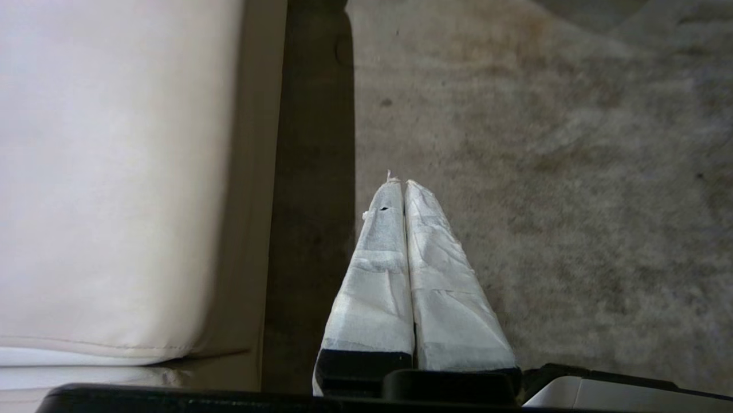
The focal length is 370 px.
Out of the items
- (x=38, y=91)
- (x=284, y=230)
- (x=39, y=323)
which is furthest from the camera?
(x=284, y=230)

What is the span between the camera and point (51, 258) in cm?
24.7

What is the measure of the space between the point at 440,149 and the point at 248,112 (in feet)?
1.63

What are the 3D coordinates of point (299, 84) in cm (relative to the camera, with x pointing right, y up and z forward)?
(-14.3, 27.7, 79.6)

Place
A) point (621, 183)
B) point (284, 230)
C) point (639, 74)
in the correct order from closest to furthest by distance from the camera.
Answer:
point (284, 230) < point (621, 183) < point (639, 74)

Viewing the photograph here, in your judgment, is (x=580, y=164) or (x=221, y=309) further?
(x=580, y=164)

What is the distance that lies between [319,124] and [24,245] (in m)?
0.57

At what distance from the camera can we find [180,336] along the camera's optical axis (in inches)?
9.87

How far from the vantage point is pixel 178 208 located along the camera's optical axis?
0.886 ft

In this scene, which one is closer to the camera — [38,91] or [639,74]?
[38,91]

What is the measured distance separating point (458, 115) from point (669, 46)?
1.836 ft

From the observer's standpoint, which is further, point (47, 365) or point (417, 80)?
point (417, 80)

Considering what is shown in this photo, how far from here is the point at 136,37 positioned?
30.0 centimetres

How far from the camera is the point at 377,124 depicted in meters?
0.77

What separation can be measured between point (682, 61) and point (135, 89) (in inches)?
43.65

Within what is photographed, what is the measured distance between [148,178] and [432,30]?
77.1cm

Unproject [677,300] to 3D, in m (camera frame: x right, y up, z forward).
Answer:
(0.580, -0.162, 0.687)

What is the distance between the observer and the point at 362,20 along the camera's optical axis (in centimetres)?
85.5

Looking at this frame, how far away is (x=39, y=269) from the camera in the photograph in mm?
245

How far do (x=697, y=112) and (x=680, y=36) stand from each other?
210 mm

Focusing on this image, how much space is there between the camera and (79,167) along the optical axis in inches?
10.46

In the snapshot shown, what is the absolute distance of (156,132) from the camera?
0.922 feet

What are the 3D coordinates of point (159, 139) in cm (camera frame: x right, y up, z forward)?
(-15.6, 5.6, 28.0)
